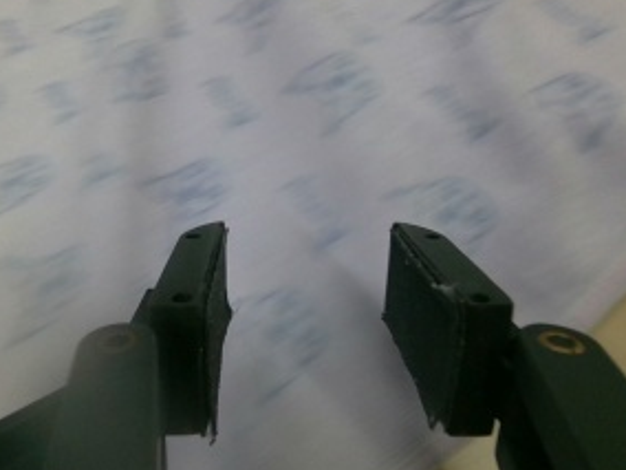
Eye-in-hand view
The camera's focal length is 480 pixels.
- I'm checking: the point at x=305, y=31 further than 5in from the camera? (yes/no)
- yes
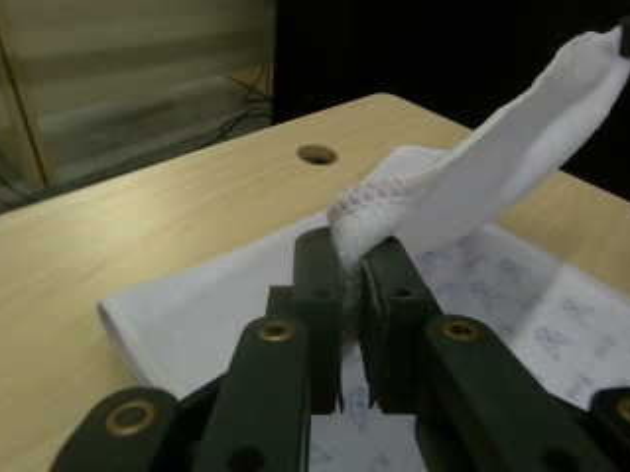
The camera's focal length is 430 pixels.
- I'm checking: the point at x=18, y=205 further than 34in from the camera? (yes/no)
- yes
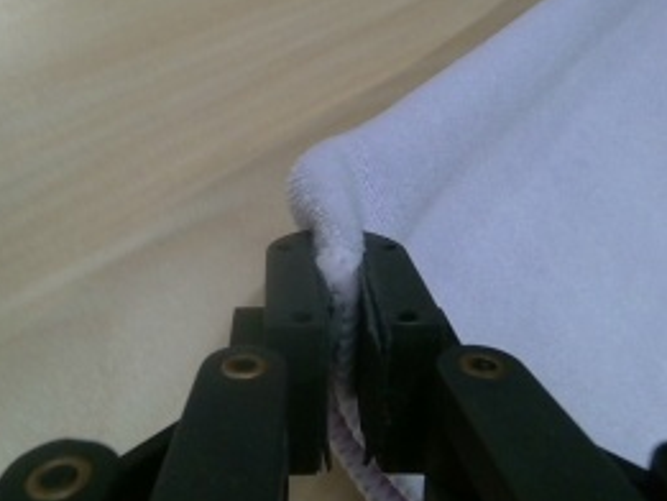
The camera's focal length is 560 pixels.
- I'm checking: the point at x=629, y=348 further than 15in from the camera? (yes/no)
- no
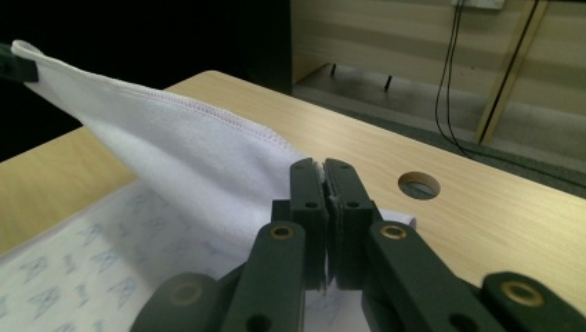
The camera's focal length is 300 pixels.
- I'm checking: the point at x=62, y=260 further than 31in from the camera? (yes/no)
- no
